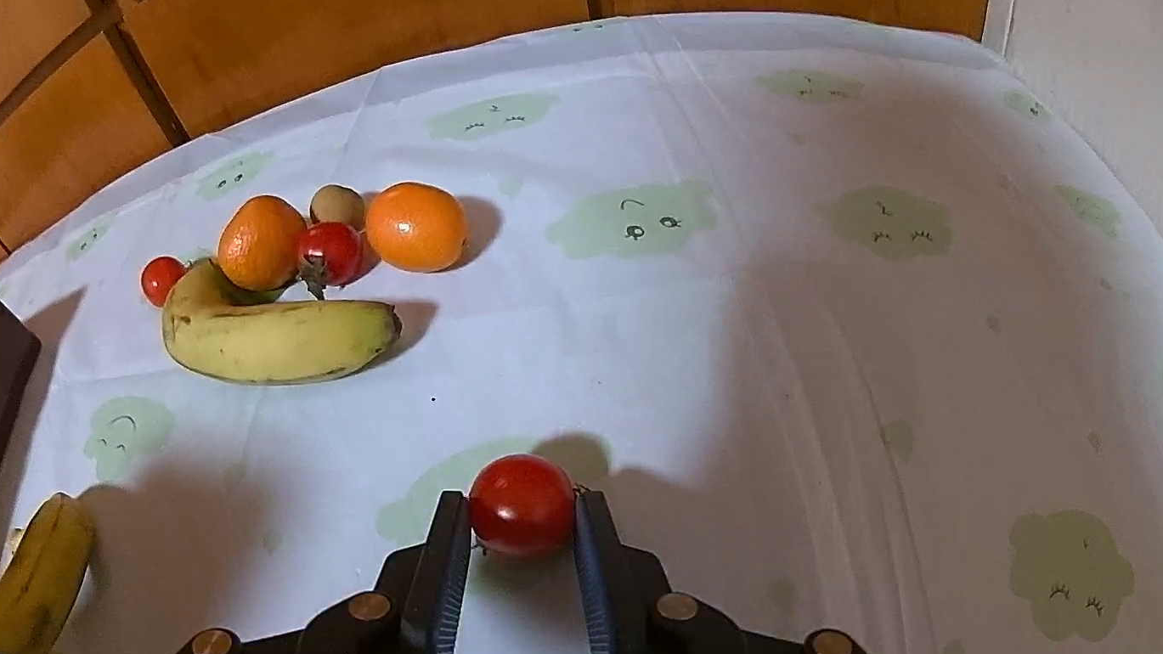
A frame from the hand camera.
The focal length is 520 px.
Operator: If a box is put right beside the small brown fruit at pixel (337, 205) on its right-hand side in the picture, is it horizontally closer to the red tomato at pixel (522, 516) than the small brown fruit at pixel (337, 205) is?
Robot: yes
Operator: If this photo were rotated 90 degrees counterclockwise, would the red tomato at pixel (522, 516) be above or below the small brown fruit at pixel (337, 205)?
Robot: above
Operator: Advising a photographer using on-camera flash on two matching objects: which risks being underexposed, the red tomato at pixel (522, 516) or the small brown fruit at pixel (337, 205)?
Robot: the small brown fruit
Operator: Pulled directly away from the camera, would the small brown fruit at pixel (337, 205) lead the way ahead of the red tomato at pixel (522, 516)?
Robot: yes
